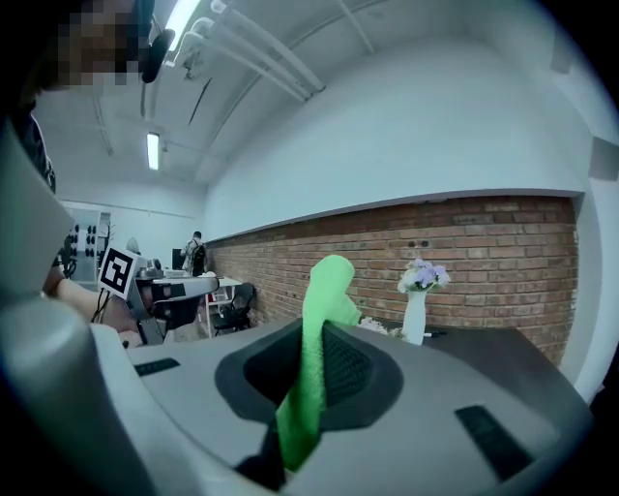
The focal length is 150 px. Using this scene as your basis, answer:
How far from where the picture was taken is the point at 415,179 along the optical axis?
1.933 ft

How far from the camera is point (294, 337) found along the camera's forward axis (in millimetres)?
87

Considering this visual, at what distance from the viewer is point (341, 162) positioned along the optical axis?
855 mm

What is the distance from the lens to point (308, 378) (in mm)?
91

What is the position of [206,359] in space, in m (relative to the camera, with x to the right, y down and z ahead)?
(-0.043, 0.044, 0.043)

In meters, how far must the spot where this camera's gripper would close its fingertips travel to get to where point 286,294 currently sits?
1.274

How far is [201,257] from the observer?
98.94 inches

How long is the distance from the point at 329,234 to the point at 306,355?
988 millimetres

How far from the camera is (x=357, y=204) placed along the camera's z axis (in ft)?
2.578

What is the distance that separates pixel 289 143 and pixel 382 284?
142.8cm

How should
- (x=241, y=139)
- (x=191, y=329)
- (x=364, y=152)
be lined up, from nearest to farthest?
(x=364, y=152)
(x=191, y=329)
(x=241, y=139)

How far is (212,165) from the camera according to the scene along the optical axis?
103.73 inches

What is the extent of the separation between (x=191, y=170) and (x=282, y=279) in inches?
148.21

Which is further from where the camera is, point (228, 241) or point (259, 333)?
point (228, 241)

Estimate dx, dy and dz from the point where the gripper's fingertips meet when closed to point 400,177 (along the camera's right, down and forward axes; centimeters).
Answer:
(45.3, -41.9, 52.7)

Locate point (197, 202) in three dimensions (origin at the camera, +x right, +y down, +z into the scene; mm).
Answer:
(-3215, -1303, 3354)

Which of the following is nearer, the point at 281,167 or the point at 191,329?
the point at 281,167

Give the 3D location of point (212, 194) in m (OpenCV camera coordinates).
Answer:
(-2.417, -1.330, 2.976)

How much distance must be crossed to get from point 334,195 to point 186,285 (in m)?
0.872

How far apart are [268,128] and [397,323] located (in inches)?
93.60

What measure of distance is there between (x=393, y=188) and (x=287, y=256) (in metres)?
0.998

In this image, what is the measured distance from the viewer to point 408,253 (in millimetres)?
719

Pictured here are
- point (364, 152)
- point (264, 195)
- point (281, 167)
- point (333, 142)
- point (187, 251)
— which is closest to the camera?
point (364, 152)

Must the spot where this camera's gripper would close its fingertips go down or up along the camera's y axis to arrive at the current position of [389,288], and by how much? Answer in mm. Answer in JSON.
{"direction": "down", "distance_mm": 169}

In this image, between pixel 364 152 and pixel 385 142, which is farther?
pixel 364 152

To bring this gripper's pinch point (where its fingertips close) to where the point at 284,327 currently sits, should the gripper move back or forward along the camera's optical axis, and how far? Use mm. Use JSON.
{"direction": "back", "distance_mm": 21}

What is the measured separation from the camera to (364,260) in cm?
88.2
